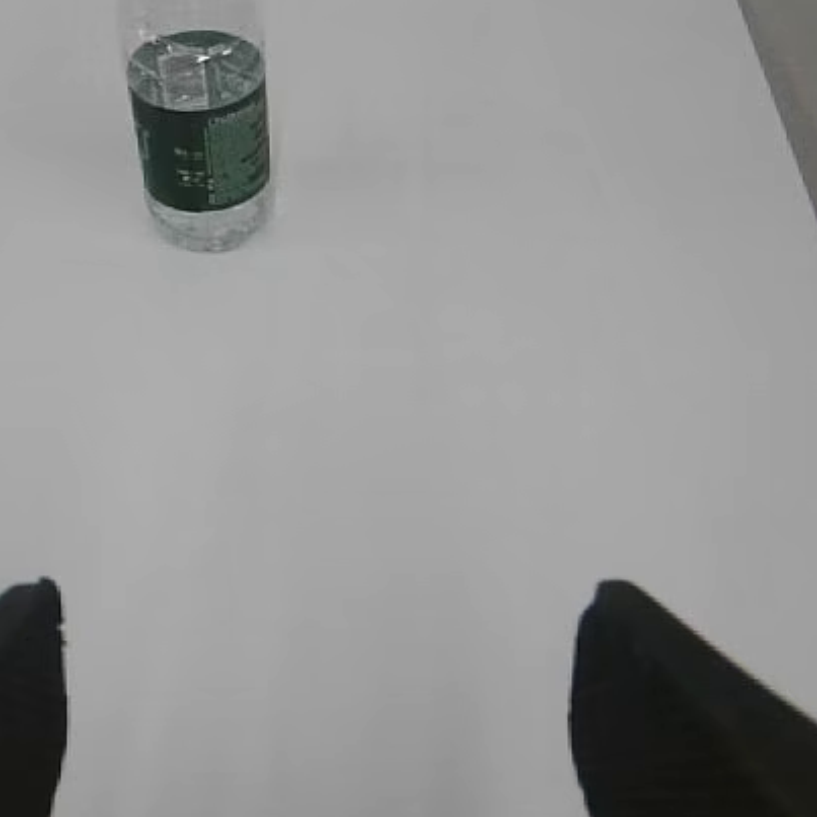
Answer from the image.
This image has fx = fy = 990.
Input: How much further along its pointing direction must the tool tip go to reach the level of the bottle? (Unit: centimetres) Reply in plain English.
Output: 32.0 cm or so.
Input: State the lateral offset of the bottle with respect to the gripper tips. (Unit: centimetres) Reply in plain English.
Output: Should be 4.2 cm left.
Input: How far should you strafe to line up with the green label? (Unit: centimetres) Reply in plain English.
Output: I'd say 4.1 cm left.
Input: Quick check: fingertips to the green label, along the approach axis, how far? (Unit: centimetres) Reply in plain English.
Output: 33.9 cm along the approach axis.
